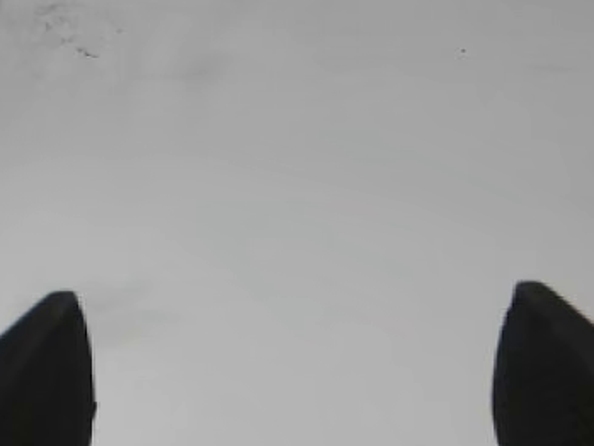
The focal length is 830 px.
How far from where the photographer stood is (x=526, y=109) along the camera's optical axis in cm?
43.1

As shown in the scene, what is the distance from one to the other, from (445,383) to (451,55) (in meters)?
0.202

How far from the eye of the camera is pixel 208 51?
45.0cm

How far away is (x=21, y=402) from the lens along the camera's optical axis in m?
0.094

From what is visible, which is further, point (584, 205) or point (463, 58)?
point (463, 58)

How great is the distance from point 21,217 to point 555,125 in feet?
0.866

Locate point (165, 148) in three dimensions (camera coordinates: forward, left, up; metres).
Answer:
(0.403, 0.063, 0.036)

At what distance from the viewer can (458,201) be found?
1.278 ft

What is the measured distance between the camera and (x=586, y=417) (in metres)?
0.092

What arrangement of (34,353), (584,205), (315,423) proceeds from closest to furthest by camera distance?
(34,353)
(315,423)
(584,205)

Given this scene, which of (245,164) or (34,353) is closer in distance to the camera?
(34,353)

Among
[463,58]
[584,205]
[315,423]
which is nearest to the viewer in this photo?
[315,423]

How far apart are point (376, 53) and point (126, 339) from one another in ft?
0.703

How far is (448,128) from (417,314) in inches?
4.49

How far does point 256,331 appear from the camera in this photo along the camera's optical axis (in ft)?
1.120

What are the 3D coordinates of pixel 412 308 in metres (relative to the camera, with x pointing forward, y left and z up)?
(0.351, -0.049, -0.036)

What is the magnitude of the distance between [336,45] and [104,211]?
0.164 m

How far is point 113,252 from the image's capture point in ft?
1.188

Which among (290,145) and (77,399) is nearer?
(77,399)

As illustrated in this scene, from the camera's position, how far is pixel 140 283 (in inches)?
13.89

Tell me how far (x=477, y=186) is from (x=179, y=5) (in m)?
0.202

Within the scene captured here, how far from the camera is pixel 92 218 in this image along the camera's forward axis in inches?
14.70

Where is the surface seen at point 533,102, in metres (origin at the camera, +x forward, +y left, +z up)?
(0.434, -0.124, 0.063)
